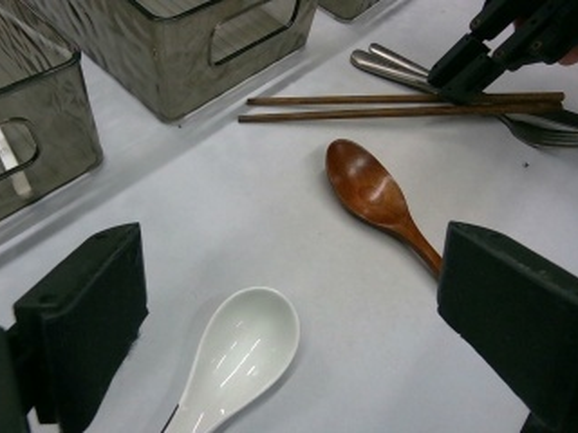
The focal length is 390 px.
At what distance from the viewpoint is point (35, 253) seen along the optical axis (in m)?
0.20

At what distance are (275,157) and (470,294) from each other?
189mm

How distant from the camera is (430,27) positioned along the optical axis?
0.38 meters

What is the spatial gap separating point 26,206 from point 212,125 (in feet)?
0.40

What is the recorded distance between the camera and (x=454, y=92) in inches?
11.48

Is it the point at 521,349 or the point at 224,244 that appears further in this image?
the point at 224,244

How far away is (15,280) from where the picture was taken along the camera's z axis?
0.614 ft

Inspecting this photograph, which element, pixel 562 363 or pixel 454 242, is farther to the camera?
pixel 454 242

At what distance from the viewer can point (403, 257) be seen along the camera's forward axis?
243 millimetres

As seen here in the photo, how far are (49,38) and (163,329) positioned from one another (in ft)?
0.51

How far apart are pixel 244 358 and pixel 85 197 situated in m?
0.13

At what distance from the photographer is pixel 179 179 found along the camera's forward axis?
238 millimetres

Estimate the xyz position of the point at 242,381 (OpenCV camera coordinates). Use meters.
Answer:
(-0.021, 0.076, 0.177)

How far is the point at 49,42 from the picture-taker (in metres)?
0.19

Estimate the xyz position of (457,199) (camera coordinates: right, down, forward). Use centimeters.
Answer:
(11.5, -1.2, 27.6)

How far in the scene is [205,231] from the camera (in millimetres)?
224

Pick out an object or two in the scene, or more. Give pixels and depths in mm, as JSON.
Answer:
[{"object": "brown spoon", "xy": [376, 197], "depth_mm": 240}, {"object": "white spoon", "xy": [241, 356], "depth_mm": 183}]

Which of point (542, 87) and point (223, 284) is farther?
point (542, 87)
